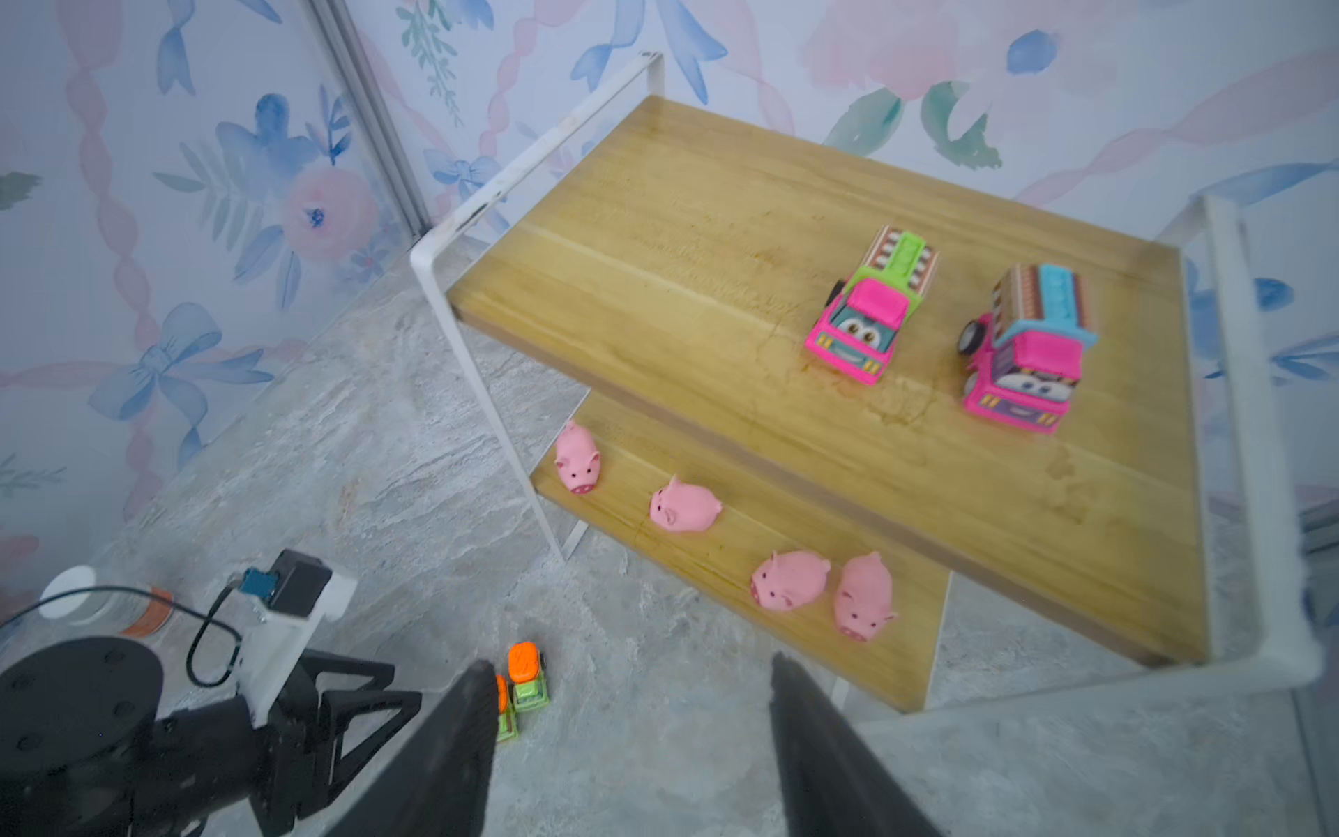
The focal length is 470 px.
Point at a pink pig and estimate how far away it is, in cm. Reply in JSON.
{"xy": [862, 605], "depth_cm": 28.0}
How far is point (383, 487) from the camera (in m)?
0.53
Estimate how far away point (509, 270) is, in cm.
22.0
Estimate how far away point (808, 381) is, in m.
0.19
